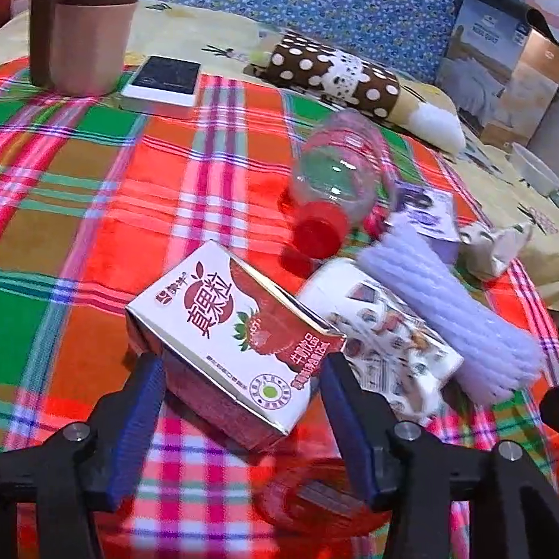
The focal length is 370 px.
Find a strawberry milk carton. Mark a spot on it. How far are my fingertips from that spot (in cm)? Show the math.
Where the fingertips would meet: pixel (244, 361), depth ≈ 13.1 cm
Strawberry milk carton: pixel (240, 349), depth ≈ 12.4 cm
Ahead = object depth - fingertip depth = 12.4 - 13.1 = -0.7 cm
Right of the fingertips ≈ -0.1 cm
Down from the fingertips ≈ -0.6 cm
Total distance = √(ahead² + right² + down²) = √((-0.7)² + (-0.1)² + (-0.6)²) = 0.9 cm
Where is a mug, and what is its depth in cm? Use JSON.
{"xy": [82, 16], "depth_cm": 23.4}
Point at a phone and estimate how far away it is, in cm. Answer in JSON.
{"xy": [164, 86], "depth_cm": 31.9}
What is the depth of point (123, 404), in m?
0.087
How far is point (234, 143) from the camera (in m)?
0.285
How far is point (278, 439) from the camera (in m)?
0.114
